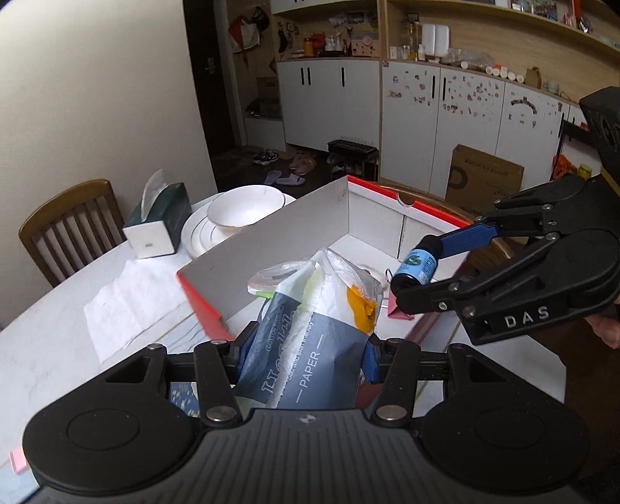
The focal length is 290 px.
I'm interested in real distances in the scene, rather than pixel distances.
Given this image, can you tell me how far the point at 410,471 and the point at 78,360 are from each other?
1.497ft

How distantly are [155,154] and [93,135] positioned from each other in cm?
29.9

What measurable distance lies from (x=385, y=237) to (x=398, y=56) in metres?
1.761

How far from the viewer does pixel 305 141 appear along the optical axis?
2.395 m

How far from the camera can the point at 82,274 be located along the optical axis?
45.3cm

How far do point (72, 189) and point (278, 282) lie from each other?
1104 millimetres

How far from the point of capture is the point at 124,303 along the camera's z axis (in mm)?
386

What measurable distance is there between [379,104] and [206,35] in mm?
1940

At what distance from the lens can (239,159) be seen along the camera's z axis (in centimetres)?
277.5

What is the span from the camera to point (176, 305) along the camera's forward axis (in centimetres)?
38.7

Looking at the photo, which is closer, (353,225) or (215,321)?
(215,321)

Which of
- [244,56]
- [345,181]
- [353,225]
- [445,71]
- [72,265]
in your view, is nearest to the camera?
[345,181]

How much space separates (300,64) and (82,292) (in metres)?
2.248

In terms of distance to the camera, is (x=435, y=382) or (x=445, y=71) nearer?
(x=435, y=382)

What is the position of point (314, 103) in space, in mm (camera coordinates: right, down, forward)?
(59, -1236, 2091)

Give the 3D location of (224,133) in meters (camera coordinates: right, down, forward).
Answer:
(-0.898, -1.354, 2.860)

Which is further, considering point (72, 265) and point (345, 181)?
point (72, 265)

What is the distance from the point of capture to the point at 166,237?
1.484 ft

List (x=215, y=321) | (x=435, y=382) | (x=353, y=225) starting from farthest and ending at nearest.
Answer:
1. (x=353, y=225)
2. (x=435, y=382)
3. (x=215, y=321)

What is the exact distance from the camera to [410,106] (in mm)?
1597

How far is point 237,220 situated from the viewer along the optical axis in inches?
17.12

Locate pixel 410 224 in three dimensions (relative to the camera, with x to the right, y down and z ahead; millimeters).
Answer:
(138, -45, 372)

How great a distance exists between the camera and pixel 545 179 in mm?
1196
